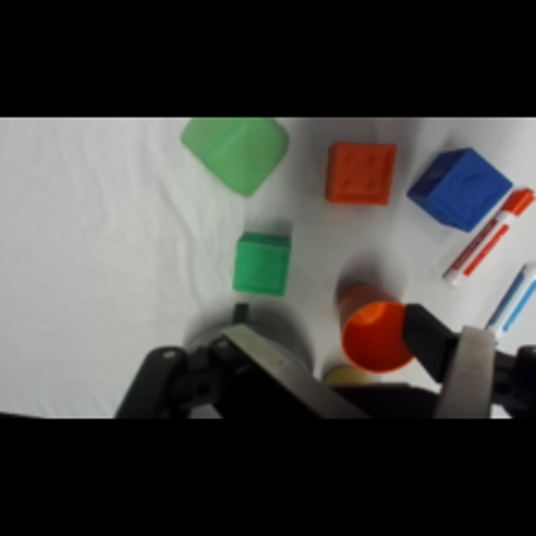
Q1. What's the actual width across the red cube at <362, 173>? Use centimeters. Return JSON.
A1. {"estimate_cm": 5.8}

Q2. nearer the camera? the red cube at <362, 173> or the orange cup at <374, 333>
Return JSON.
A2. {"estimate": "red cube"}

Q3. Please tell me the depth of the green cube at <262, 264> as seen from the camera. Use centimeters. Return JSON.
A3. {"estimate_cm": 30.3}

